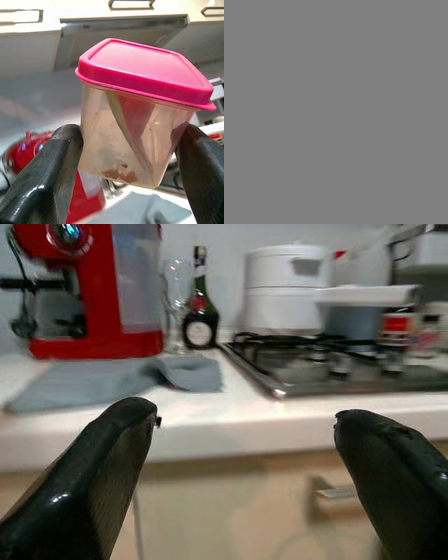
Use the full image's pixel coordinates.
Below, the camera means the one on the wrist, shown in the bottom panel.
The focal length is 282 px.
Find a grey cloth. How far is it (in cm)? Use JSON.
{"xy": [119, 380], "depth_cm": 35.9}
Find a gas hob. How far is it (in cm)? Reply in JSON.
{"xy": [330, 371], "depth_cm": 35.0}
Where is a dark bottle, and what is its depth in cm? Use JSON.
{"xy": [199, 309], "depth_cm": 66.2}
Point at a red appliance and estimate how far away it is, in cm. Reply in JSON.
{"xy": [92, 287], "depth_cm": 52.1}
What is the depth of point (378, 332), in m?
0.670
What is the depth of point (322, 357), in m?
0.470
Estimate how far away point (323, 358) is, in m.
0.470
